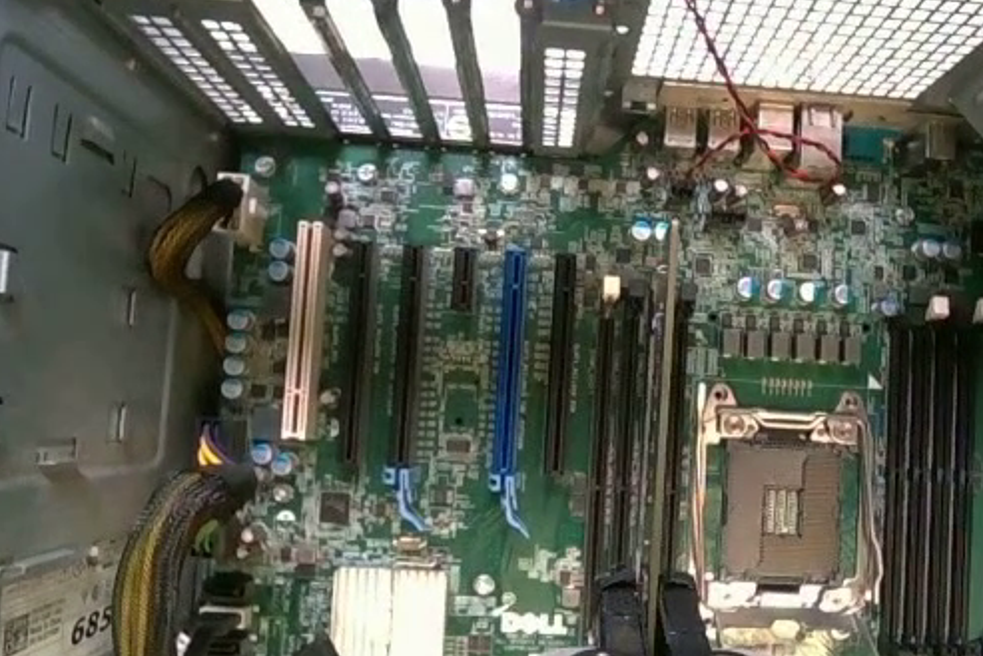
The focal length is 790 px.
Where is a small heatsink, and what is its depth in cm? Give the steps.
Pixel: (389, 619)
Endpoints: (331, 622), (445, 622)
Apparent span = 445 - 331 = 114 px
Actual span: about 4.3 cm
Distance = focal length * actual span / apparent span = 790 * 4.3 / 114 = 29.8 cm
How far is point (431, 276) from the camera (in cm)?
32.1
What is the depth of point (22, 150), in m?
0.20
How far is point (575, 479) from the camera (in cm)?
32.1
